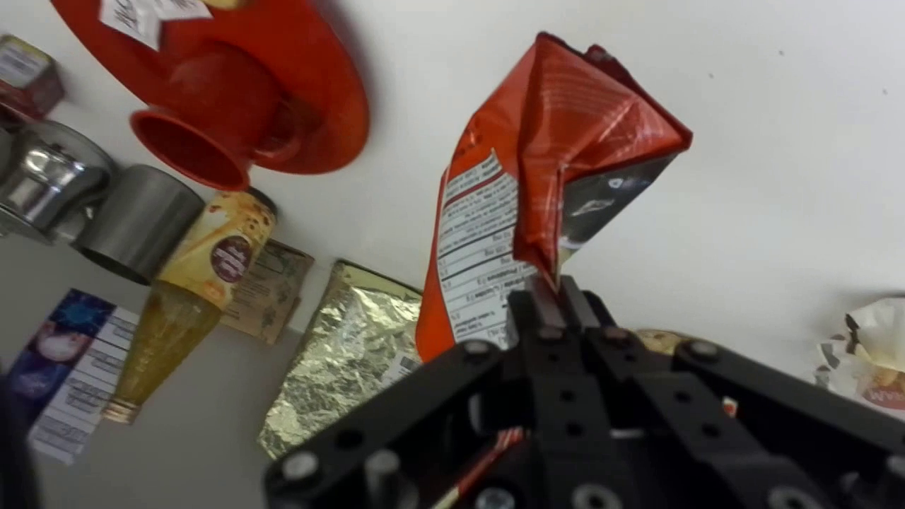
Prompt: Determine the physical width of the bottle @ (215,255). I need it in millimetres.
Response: 79 mm.

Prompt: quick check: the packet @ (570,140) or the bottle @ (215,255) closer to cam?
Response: The packet.

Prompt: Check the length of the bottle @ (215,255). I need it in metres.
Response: 0.282 m.

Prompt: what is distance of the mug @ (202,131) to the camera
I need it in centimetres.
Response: 35.3 cm.

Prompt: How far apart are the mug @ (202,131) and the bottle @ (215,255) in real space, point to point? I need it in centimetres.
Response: 23.7 cm.

